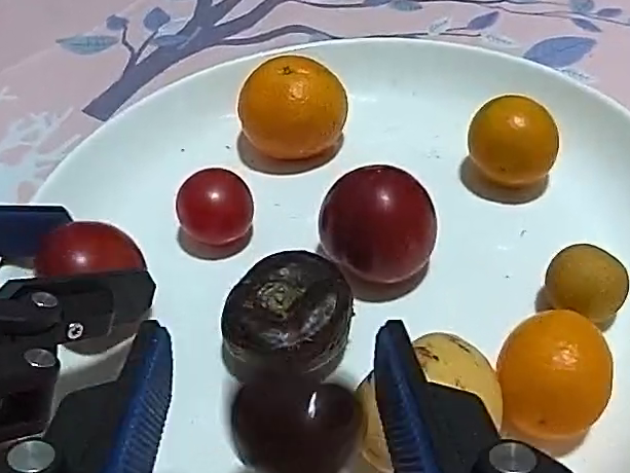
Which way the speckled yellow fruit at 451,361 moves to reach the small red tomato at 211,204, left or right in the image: left.
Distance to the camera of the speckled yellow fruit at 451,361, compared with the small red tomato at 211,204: closer.
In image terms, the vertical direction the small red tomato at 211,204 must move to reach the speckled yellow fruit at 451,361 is down.
